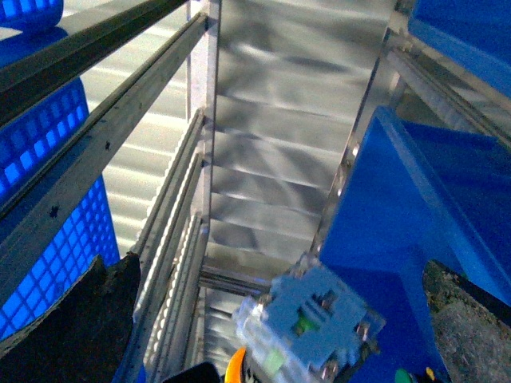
Operator: Were the photo reflected across its horizontal midline, where would the blue bin at (426, 197) end up, left or right?
Robot: right
Operator: To slide the blue bin at (426, 197) to the nearest side edge of the photo, which way should it move, left or right?
Robot: right
